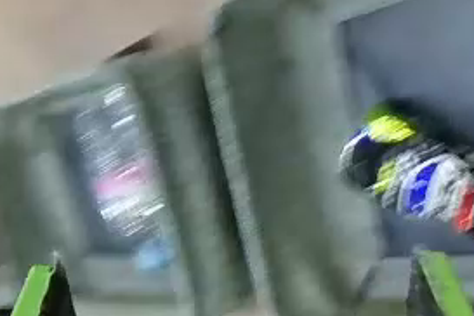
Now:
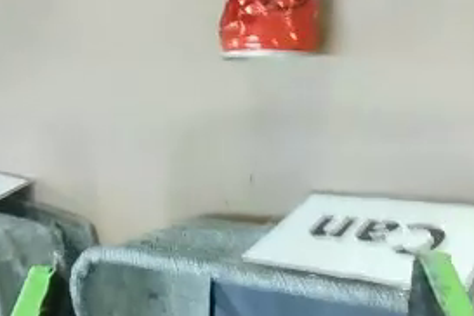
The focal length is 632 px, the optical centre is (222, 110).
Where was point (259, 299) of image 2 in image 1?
[391, 26]
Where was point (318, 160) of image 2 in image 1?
out of view
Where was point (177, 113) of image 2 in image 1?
out of view
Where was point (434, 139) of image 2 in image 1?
out of view
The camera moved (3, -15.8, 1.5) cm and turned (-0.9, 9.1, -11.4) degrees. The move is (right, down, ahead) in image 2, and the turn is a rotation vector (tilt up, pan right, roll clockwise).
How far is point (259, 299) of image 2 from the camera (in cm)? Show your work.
Match in image 1: (391, 26)
Lens distortion: too large to triangulate
Depth by eye ≈ 37.5 cm
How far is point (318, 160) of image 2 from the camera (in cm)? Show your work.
Match in image 1: out of view, so can't triangulate
Depth by eye ≈ 35.8 cm
